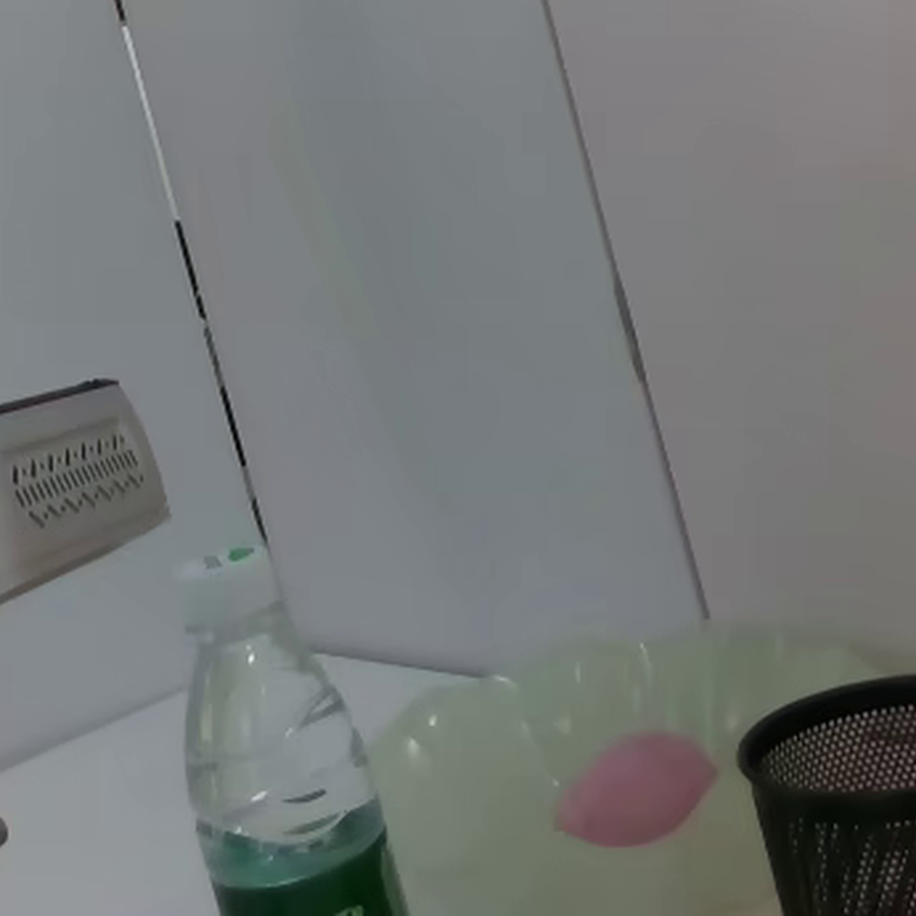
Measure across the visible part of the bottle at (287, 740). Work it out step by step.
True size ≈ 5.3 cm
Endpoints: (189, 765), (351, 724)
Size in pixels = √((351 − 189)² + (765 − 724)²) = 167 px
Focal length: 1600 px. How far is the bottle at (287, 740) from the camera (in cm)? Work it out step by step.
Depth = focal length × true size ÷ size in pixels = 1600 × 5.3 ÷ 167 = 50.8 cm
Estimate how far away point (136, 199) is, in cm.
107.3
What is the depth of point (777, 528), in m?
0.706
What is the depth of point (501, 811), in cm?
67.2
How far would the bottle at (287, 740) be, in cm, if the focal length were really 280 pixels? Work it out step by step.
Depth = focal length × true size ÷ size in pixels = 280 × 5.3 ÷ 167 = 8.9 cm
